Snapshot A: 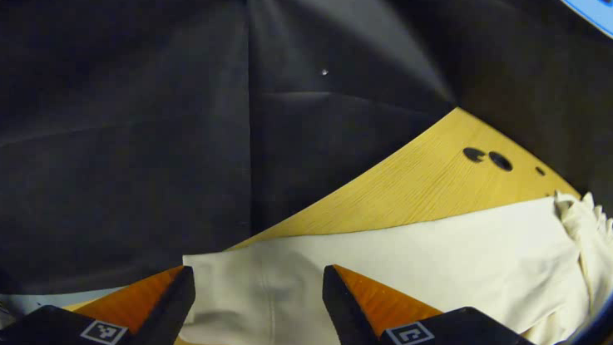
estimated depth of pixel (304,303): 187 millimetres
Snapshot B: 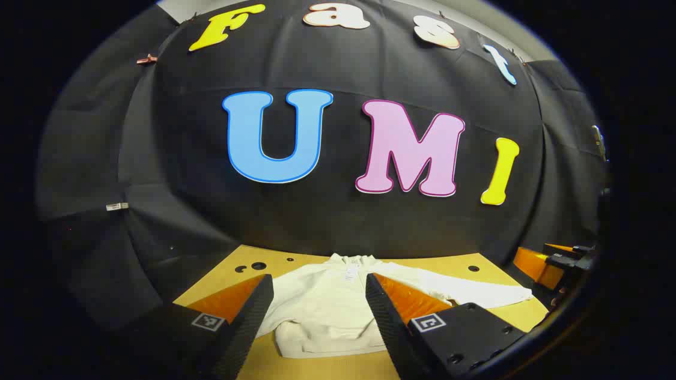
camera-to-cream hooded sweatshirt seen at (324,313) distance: 404 millimetres
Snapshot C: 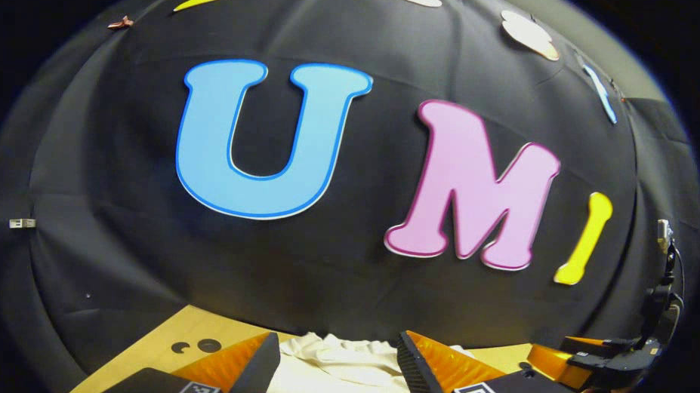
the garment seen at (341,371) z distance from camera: 379 millimetres
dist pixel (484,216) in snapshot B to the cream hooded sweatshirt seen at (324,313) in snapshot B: 714 millimetres
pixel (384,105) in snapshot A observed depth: 554 millimetres
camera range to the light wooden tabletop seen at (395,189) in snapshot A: 326 millimetres
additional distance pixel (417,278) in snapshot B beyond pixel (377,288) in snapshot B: 444 millimetres
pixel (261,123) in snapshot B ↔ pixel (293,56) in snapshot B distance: 262 millimetres
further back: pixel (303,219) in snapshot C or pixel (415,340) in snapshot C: Pixel (303,219) in snapshot C
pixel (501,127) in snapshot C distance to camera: 374 millimetres
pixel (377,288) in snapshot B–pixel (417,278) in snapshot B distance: 577 millimetres
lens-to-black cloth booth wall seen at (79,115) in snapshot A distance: 324 millimetres
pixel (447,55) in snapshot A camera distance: 433 millimetres
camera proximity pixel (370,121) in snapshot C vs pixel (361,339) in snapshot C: Pixel (370,121) in snapshot C
